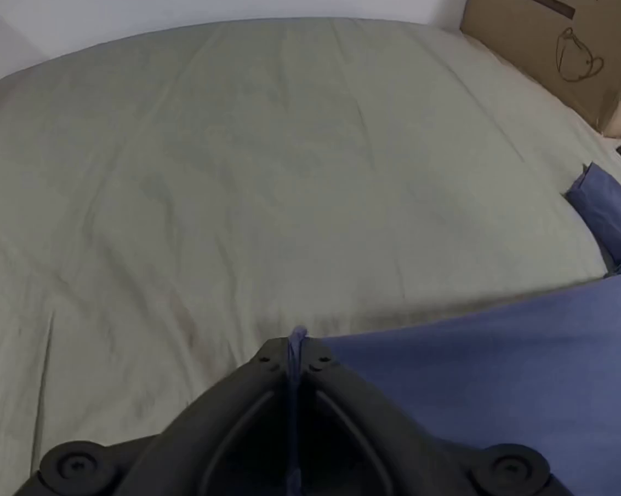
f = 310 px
Depth estimate for the point at (118, 108), please. Tell me briefly.
Looks like 0.347 meters.
Which is farther out, the point at (370, 33) or the point at (70, 156)? Tell me briefly.
the point at (370, 33)
which is nearer, the point at (96, 190) or the point at (541, 61)
Tell me briefly.
Should be the point at (96, 190).
The point at (233, 62) is how far from the camera? Tell me briefly.
About 0.443 meters.
Taking depth into account, what's the distance between the point at (70, 156) and the point at (96, 190)? Tell me briefly.
Just about 0.092 meters.
